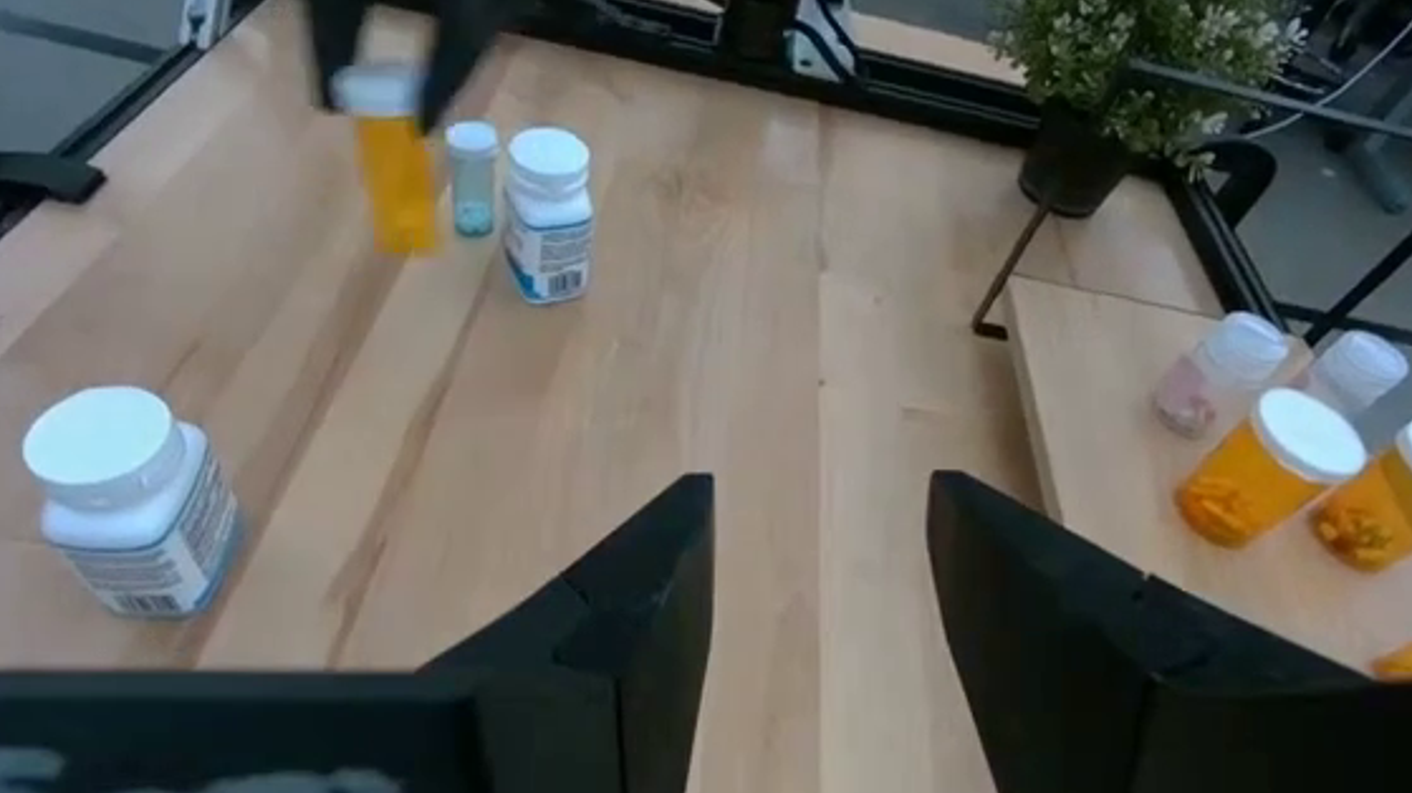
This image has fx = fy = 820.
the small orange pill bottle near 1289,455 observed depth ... 32.7 cm
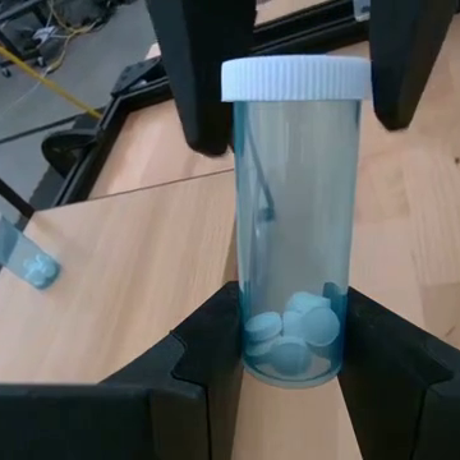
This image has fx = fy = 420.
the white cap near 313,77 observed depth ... 6.8 cm
